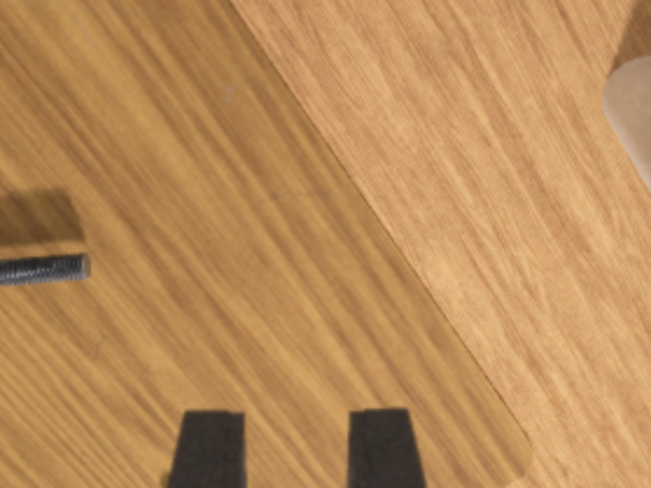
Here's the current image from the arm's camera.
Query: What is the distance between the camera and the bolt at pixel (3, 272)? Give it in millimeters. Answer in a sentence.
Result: From the viewpoint of this photo, the bolt at pixel (3, 272) is 208 mm away.
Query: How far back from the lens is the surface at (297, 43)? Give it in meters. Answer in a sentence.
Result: The surface at (297, 43) appears at a camera distance of 0.984 m.
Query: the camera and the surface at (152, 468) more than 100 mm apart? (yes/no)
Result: yes
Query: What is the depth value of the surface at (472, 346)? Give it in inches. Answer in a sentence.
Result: Looking through the camera, the surface at (472, 346) is about 46.7 in away.
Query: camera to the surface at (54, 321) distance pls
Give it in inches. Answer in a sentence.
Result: In camera coordinates, the surface at (54, 321) has a depth of 8.8 in.
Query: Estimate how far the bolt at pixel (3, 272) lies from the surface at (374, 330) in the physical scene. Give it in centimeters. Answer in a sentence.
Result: The surface at (374, 330) and the bolt at pixel (3, 272) are 8.2 cm apart.
